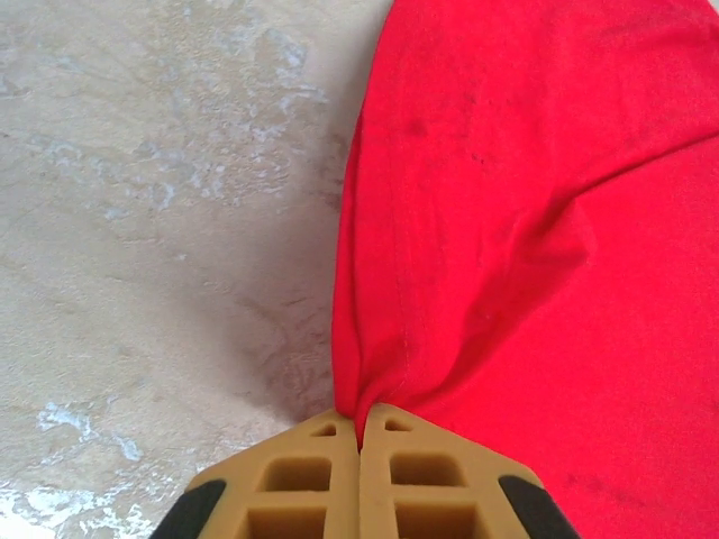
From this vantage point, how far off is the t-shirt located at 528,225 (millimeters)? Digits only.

236

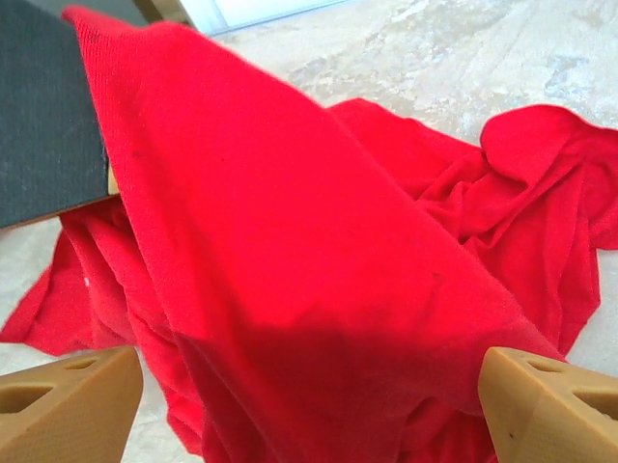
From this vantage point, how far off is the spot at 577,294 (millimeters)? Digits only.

217

